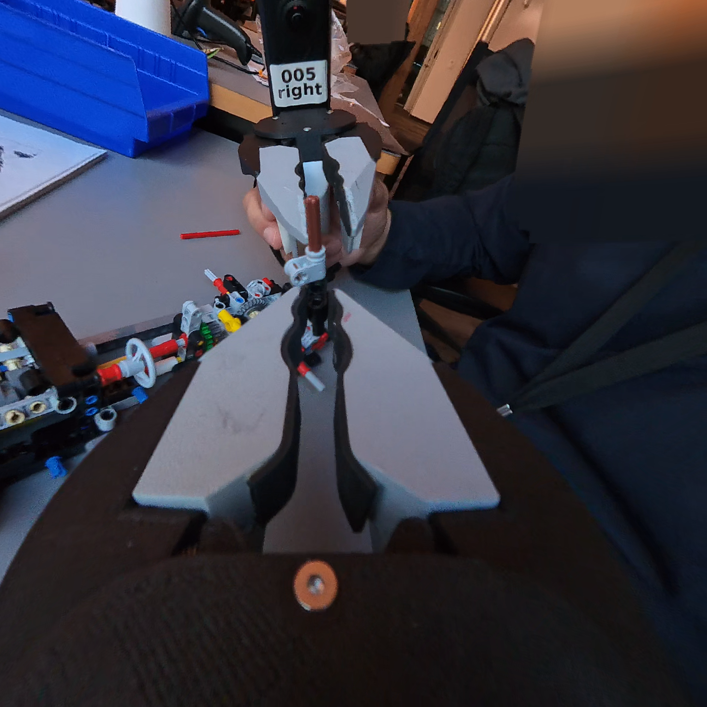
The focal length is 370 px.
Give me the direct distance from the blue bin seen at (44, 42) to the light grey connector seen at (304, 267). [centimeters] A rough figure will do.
43 cm
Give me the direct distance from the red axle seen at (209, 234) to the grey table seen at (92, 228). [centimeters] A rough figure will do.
10 cm
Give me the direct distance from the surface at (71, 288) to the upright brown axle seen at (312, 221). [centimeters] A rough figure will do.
21 cm
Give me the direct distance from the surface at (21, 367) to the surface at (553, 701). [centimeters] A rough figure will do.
20 cm
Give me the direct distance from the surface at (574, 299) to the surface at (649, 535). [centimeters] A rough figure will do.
16 cm
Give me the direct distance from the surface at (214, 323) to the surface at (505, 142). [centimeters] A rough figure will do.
114 cm
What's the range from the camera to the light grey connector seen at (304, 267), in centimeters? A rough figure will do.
13 cm
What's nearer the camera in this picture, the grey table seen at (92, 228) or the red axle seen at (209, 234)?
the grey table
